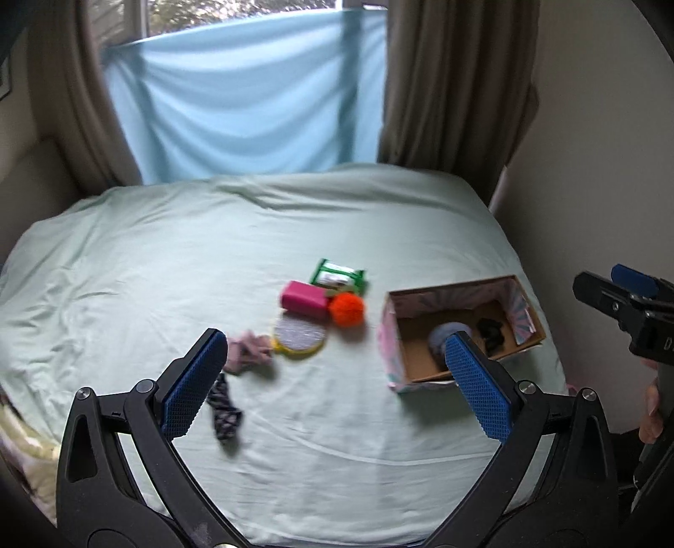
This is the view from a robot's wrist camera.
pixel (265, 417) or pixel (478, 68) farther away: pixel (478, 68)
pixel (426, 140) depth (from camera): 78.6 centimetres
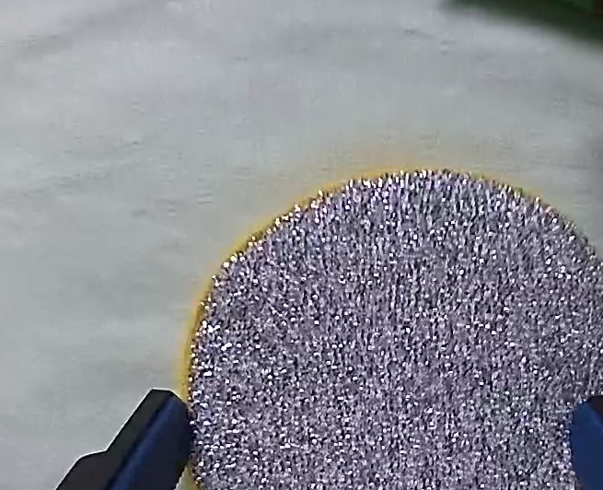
pixel (164, 345) depth (from camera): 12.8 centimetres
